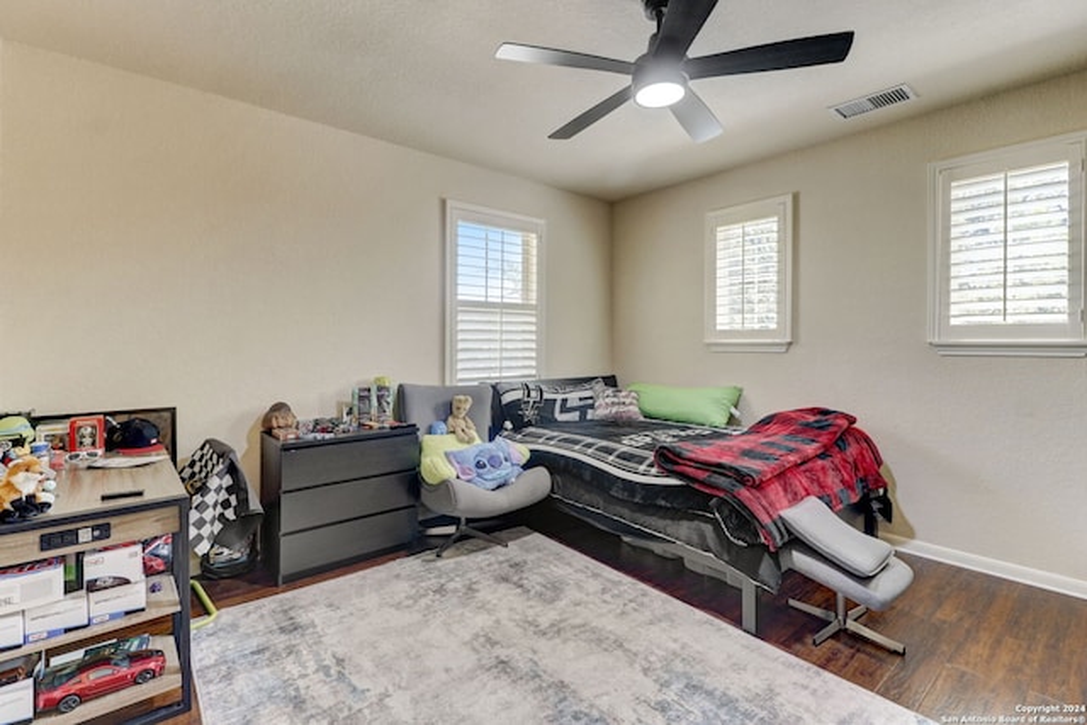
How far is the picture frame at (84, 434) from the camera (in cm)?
227.7
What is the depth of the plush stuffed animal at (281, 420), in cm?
292.8
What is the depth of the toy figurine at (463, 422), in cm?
338.1
